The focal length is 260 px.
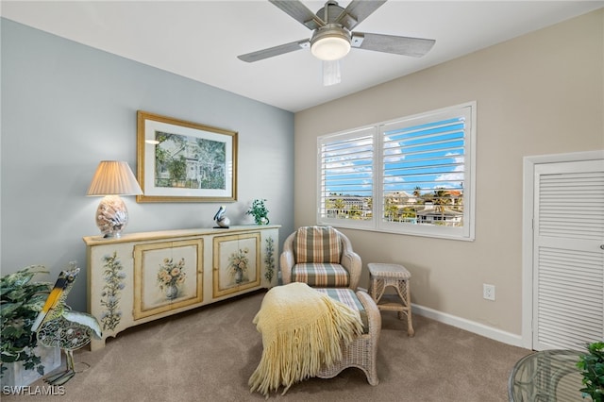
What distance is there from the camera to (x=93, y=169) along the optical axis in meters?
2.37

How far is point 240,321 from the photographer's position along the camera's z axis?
8.42 ft

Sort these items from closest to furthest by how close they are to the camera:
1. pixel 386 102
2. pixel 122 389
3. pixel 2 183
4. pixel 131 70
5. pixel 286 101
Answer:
pixel 122 389, pixel 2 183, pixel 131 70, pixel 386 102, pixel 286 101

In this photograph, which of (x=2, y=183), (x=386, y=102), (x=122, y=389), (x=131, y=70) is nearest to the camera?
(x=122, y=389)

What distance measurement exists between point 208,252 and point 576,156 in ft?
10.7

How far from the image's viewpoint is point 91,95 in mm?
2350

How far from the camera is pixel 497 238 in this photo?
2.28 metres

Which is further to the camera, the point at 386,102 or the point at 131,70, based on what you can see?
the point at 386,102

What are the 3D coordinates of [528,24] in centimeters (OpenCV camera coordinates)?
(177, -138, 201)

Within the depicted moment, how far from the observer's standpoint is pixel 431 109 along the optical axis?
267 cm

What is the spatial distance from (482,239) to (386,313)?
1.23 metres

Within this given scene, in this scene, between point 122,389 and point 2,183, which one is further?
point 2,183

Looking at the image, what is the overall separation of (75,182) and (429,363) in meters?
3.26

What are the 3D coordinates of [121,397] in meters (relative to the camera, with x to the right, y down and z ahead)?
(-1.10, 1.19, 1.57)

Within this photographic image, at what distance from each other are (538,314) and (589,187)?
3.45 ft

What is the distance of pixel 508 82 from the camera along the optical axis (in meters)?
2.22

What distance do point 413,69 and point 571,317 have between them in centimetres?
254

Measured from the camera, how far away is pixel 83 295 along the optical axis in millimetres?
2301

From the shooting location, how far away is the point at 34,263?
2.10 metres

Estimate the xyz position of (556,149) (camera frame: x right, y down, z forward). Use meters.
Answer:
(1.98, -0.40, 2.01)

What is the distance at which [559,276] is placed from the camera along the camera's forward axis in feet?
6.53

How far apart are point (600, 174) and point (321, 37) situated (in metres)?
2.19

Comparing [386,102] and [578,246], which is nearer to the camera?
[578,246]
